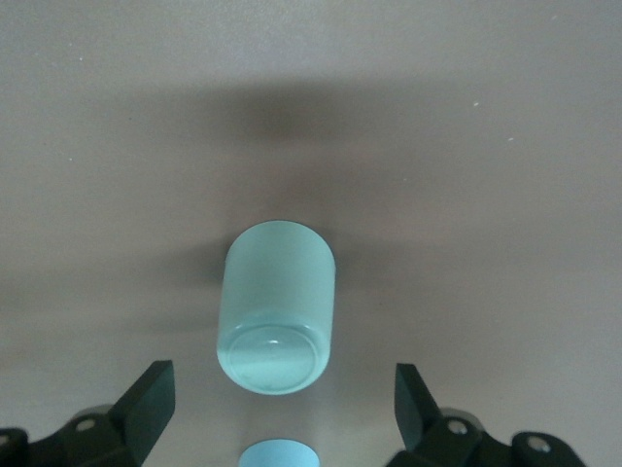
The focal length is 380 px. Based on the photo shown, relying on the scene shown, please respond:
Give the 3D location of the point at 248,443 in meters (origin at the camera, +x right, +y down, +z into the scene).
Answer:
(-0.059, 0.188, 0.337)

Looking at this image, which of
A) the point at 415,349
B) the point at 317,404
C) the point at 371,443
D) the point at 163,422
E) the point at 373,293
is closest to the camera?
the point at 163,422

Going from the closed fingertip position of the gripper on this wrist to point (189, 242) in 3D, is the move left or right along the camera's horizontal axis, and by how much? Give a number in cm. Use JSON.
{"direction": "left", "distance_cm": 7.1}

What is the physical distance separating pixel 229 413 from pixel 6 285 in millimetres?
193

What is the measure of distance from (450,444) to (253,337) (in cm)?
10.6

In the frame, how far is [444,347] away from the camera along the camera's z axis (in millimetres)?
296

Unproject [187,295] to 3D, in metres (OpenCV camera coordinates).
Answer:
(-0.089, 0.042, 0.264)

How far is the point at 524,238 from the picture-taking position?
10.07 inches

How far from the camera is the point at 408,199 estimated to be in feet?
0.79

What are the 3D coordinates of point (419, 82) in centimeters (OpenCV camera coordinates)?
(5.9, -8.5, 20.9)

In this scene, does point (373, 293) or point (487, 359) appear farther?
point (487, 359)

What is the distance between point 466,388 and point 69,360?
32.0 cm

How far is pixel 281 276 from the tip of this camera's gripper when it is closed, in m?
0.05

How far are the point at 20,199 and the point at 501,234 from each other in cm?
30.8

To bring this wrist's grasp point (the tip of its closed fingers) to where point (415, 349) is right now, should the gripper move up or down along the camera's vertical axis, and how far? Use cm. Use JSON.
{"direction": "down", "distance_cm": 3.1}

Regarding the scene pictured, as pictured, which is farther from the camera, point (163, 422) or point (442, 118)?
point (442, 118)

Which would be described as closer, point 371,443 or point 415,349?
point 415,349

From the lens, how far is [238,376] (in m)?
0.19

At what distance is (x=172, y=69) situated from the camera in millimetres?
200

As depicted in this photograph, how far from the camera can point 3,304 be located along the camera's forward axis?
259 mm

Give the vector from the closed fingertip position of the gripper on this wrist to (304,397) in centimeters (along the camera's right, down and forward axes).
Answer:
(0.3, 7.6, 15.0)

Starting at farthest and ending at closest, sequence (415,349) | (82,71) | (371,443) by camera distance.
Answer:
(371,443) > (415,349) > (82,71)

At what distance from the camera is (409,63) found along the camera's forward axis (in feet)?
0.67

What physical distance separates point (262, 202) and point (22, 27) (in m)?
0.15

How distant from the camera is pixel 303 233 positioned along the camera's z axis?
0.24 m

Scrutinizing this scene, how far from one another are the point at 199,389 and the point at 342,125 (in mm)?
235

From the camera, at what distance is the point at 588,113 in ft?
0.72
